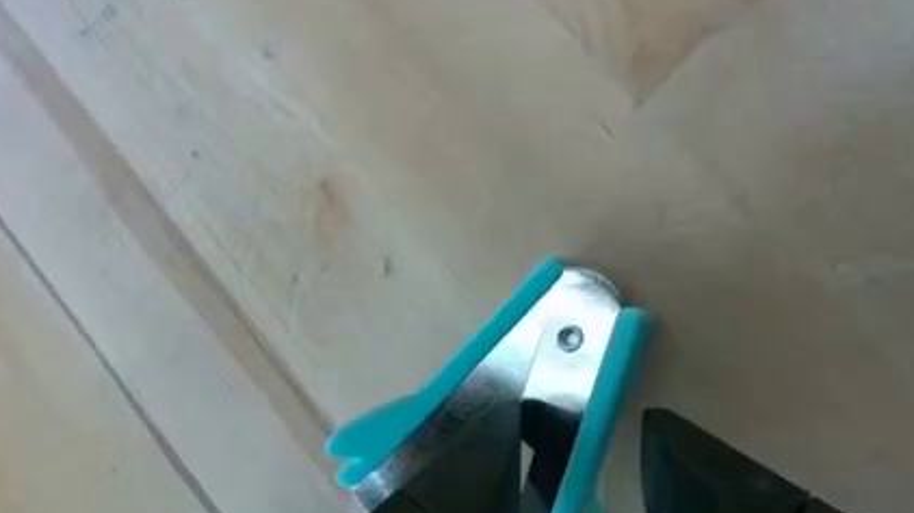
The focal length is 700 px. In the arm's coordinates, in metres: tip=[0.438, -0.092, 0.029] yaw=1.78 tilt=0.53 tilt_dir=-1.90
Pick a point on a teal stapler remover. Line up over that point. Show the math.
Teal stapler remover: at (533, 382)
Where the gripper would land: (582, 437)
Gap right in the image ≈ -0.006 m
Gap up in the image ≈ 0.009 m
Image right, in the arm's axes = (cos(yaw), sin(yaw)) = (cos(1.78), sin(1.78)) = (-0.208, 0.978)
Image up, in the arm's axes = (-sin(yaw), cos(yaw)) = (-0.978, -0.208)
Move = gap right × image right + gap up × image up = -0.006 × (-0.208, 0.978) + 0.009 × (-0.978, -0.208) = (-0.008, -0.008) m
Target = tip + move = (0.438, -0.092) + (-0.008, -0.008) = (0.430, -0.100) m
Distance to move = √((-0.008)² + (-0.008)²) = 0.011 m
Already lined up (within 0.02 m)? 0.011 < 0.02, so yes
